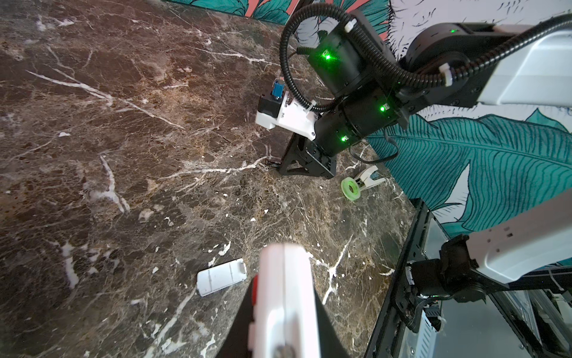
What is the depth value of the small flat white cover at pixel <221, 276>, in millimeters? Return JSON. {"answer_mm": 248}
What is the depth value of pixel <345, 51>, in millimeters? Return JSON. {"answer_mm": 214}
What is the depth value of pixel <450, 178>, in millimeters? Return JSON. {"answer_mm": 597}
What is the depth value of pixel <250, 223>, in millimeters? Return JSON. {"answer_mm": 303}
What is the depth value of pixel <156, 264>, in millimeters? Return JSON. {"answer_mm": 221}
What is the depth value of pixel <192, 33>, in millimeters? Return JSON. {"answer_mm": 416}
